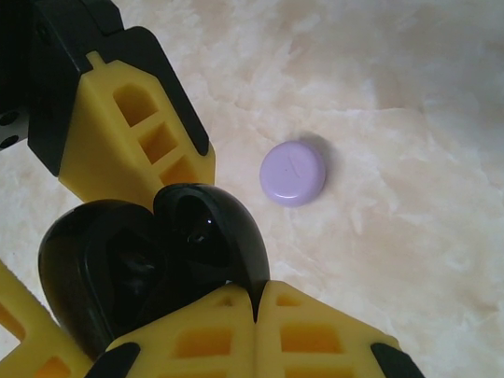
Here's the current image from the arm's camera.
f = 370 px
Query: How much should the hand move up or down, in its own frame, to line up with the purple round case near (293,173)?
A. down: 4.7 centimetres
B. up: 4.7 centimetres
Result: A.
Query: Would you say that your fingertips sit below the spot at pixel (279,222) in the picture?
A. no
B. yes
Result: B.
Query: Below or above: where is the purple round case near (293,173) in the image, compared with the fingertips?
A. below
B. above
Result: B.
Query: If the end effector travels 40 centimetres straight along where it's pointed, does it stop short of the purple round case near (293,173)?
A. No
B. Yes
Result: A.
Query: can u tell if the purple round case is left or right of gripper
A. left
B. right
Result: B.
